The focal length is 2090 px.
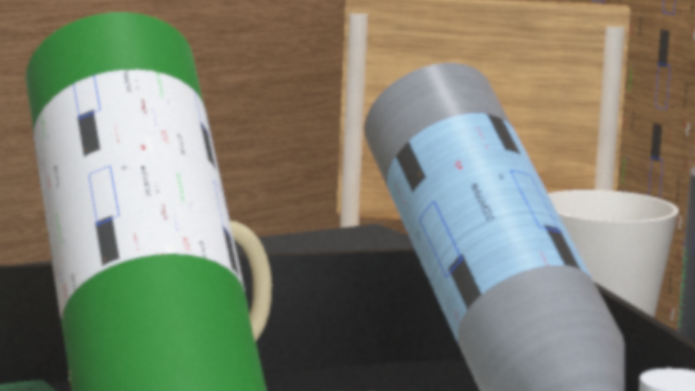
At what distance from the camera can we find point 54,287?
1.22 m

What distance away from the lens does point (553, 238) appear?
1.06 metres

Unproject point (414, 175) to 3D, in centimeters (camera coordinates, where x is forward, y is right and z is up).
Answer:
(110.4, 3.5, 1.1)

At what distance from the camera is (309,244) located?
63.17 inches

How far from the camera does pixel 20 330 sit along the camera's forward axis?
122.2 centimetres

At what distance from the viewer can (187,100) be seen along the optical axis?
3.401 feet

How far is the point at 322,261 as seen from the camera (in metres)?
1.27

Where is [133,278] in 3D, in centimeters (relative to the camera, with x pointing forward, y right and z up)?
(94.9, -9.7, -3.8)

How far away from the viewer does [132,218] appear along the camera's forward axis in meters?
0.97

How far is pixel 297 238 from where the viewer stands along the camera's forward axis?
1622 millimetres

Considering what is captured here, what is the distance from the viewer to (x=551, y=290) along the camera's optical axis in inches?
40.71

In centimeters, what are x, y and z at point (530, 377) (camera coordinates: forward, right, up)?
(101.7, 8.9, -8.9)
